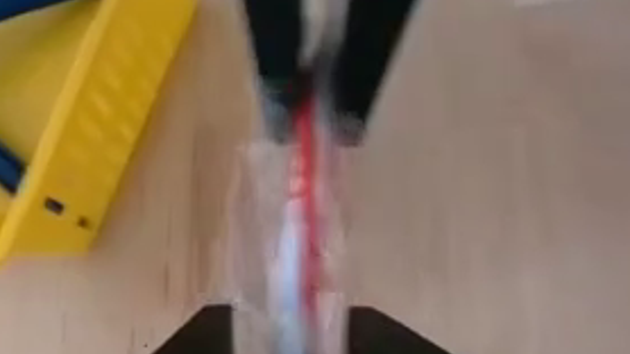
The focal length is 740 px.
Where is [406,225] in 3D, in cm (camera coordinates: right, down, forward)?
(2.3, 1.3, 19.6)

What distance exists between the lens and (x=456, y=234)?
193mm

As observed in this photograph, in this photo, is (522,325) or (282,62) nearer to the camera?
(282,62)

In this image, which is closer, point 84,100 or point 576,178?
point 84,100

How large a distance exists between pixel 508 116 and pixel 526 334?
0.06 metres

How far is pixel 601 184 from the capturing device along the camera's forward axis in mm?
190

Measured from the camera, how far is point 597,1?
0.20 metres

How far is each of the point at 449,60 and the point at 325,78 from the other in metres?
0.10

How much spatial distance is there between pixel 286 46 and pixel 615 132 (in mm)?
110

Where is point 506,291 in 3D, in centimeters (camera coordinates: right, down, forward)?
(4.6, 2.8, 18.6)

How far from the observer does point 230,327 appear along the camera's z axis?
0.10m

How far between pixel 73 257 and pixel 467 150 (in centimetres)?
11.5

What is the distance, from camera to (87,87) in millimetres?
165

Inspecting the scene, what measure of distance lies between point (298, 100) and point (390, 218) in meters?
0.08

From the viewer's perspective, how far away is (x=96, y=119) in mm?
176

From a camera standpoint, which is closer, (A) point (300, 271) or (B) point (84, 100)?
(A) point (300, 271)

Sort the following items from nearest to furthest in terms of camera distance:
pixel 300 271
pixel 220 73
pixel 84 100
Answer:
pixel 300 271 → pixel 84 100 → pixel 220 73

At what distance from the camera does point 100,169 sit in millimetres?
191

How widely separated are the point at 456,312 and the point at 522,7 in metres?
0.08

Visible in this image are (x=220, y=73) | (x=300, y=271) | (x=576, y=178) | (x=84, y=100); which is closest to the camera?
(x=300, y=271)

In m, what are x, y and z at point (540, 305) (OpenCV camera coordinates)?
(0.054, 0.031, 0.184)

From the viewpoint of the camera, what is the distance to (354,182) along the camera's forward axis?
20.2 cm

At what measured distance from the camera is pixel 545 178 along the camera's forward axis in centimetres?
19.3
